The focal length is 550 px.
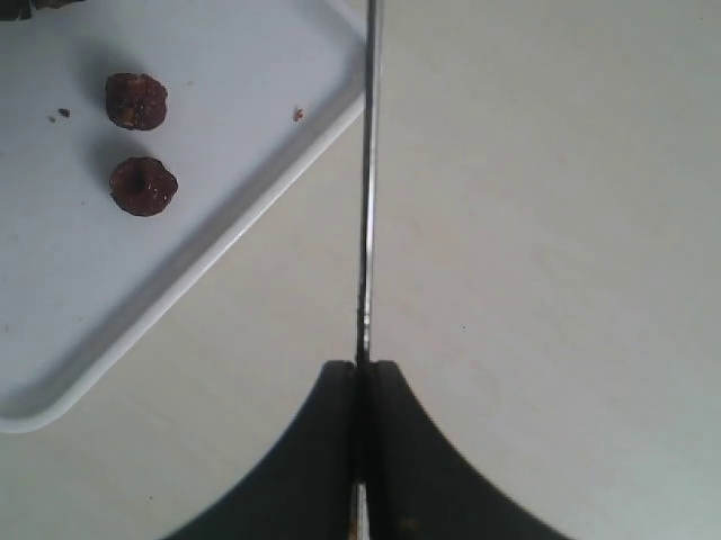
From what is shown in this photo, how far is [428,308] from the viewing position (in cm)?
27.4

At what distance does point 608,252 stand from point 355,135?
0.141 metres

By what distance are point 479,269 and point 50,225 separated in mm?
207

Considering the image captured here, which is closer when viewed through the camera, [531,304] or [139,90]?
[139,90]

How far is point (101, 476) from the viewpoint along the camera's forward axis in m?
0.258

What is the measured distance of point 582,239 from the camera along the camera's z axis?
28.2 cm

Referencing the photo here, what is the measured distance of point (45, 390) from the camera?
25.7 centimetres

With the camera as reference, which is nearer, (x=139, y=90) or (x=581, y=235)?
(x=139, y=90)

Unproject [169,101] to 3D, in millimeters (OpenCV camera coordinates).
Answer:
(-92, -71, 272)

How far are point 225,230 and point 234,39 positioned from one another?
3.76 inches

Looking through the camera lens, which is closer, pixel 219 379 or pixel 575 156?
pixel 219 379

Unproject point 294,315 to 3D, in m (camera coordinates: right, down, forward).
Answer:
(-0.031, 0.033, 0.270)

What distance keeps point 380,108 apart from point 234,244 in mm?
100

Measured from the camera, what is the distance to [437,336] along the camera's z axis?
27.3cm

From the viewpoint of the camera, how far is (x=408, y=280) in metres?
0.275

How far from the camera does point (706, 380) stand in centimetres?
28.0

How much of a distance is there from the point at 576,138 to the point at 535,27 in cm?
6.2

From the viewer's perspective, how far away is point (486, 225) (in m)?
0.280

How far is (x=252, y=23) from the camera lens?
279 millimetres

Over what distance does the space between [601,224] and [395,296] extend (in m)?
0.111

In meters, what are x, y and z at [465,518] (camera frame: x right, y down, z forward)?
(0.012, 0.031, 0.065)
